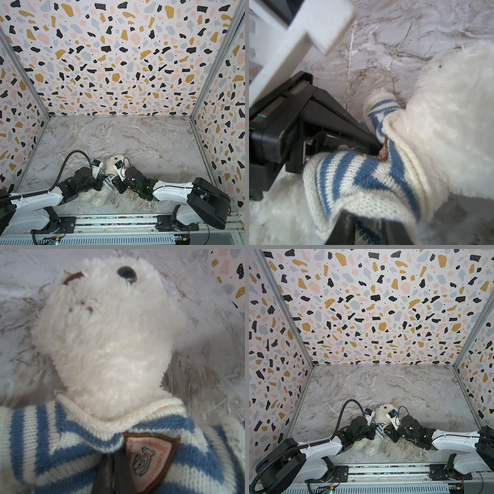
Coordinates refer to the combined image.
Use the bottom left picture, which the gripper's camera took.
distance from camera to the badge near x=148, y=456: 3 in
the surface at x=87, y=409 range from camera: 3 in
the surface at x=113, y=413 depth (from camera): 3 in
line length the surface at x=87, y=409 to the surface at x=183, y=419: 2 in
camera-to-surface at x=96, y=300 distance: 3 in
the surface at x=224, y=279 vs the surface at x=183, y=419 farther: the surface at x=224, y=279
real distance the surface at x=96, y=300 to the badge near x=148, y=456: 4 in
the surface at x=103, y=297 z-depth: 3 in
